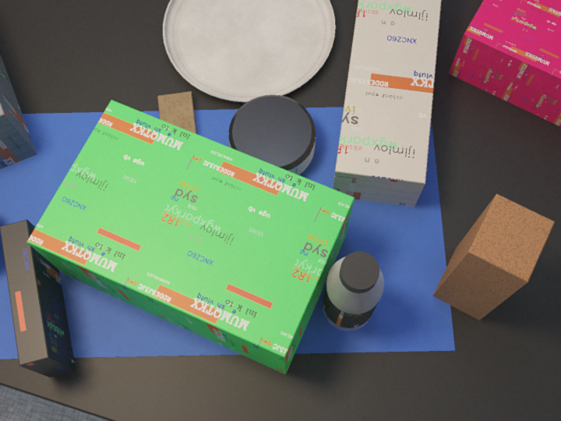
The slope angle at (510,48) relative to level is 0 degrees.
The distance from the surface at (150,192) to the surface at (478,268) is 27.1 centimeters.
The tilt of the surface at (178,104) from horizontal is 0 degrees.
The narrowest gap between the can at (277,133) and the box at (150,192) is 1.6 centimeters.
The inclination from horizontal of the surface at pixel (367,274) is 0 degrees.
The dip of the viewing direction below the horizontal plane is 70 degrees.
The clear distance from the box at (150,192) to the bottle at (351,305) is 0.4 centimeters.
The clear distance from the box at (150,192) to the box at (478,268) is 9.6 centimeters.
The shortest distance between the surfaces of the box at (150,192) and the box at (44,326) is 0.4 centimeters.
